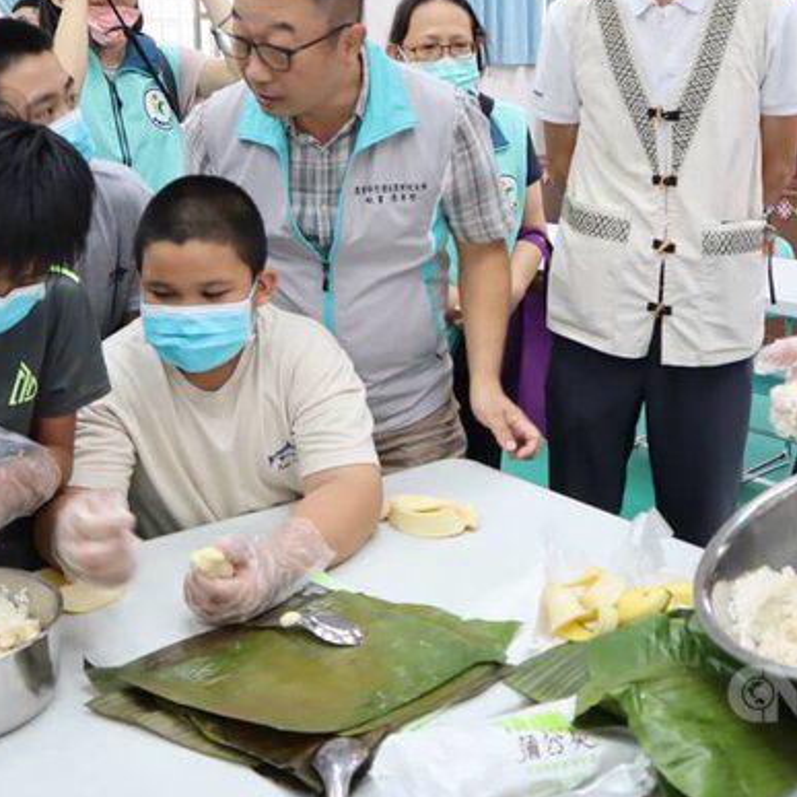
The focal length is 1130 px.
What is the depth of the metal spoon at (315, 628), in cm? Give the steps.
Edge pixels: (280, 613), (362, 642)
Actual size across the view ~ 9.6 cm
Apparent size = sqrt((362 - 280)**2 + (642 - 613)**2) = 87 px
Depth = focal length * actual size / apparent size = 1130 * 9.6 / 87 = 124.7 cm
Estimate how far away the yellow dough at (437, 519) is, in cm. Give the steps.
Edge pixels: (385, 510), (479, 525)
Actual size across the view ~ 13.0 cm
Apparent size = sqrt((479 - 385)**2 + (525 - 510)**2) = 95 px
Depth = focal length * actual size / apparent size = 1130 * 13.0 / 95 = 154.6 cm
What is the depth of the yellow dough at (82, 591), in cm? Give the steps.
Edge pixels: (38, 573), (123, 594)
Actual size across the view ~ 10.3 cm
Apparent size = sqrt((123 - 38)**2 + (594 - 573)**2) = 88 px
Depth = focal length * actual size / apparent size = 1130 * 10.3 / 88 = 132.3 cm
